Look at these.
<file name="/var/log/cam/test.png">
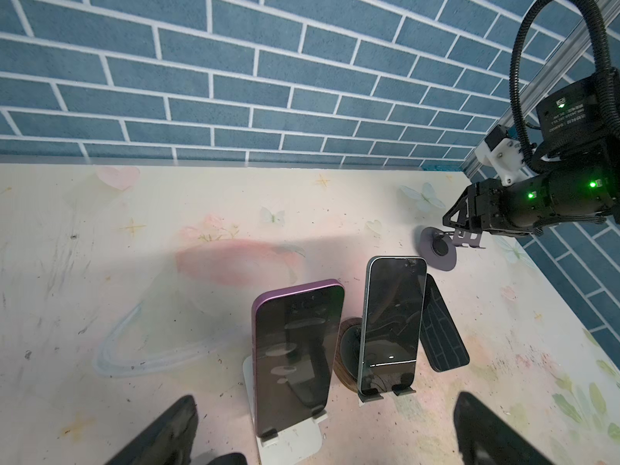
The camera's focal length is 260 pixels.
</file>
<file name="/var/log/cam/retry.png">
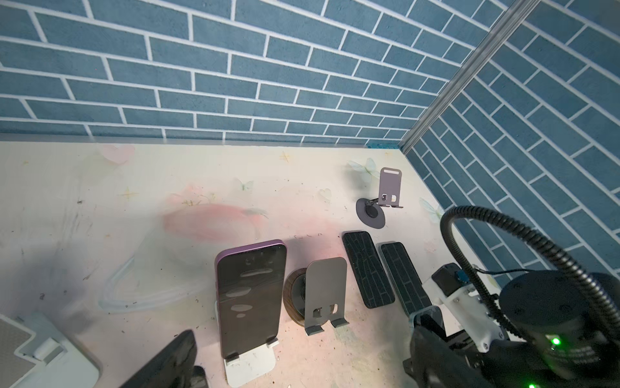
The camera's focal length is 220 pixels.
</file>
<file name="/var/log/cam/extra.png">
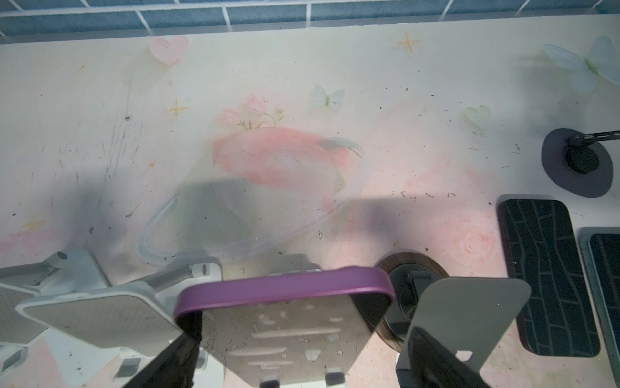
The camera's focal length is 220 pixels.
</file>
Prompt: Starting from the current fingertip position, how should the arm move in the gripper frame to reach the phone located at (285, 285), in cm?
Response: Left 0.5 centimeters, then up 4.0 centimeters, then back 1.5 centimeters

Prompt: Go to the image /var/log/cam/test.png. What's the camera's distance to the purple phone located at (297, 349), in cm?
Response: 20.2 centimeters

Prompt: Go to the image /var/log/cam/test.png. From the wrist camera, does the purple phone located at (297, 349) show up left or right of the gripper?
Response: Left

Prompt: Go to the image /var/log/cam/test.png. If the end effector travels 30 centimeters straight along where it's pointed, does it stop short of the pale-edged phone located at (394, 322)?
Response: No

